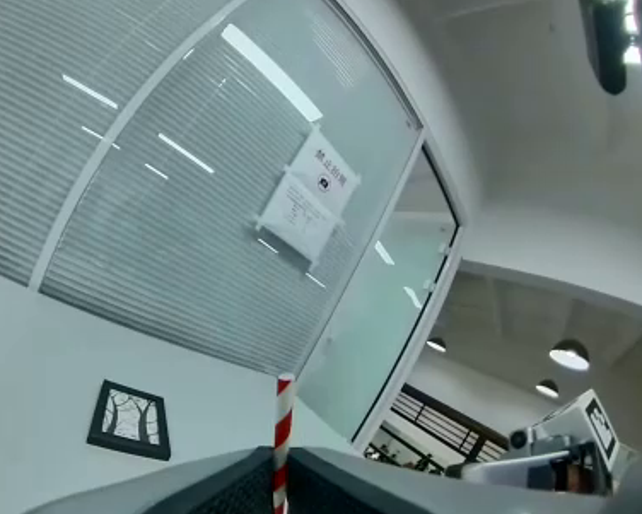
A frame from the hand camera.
Operator: how far apart point column 494, row 347 and the striped straw @ column 282, row 456
Roughly is fine.
Robot: Looks like 6.7 m.
Operator: What is the distance between the camera and point column 335, row 239? Roughly is fine.
Robot: Maybe 1.2 m.
Operator: Depth estimate for point column 326, row 229, please. Roughly is fine.
Robot: Roughly 1.1 m.
Operator: please estimate depth for point column 439, row 385
Roughly is fine.
Robot: Looks like 5.7 m.
Operator: distance point column 357, row 352 and point column 439, row 385
Roughly is fine.
Robot: Approximately 5.5 m.
Operator: Measure point column 350, row 422 to point column 335, row 239, straight line. Roughly is fine.
Robot: I'd say 1.4 m.
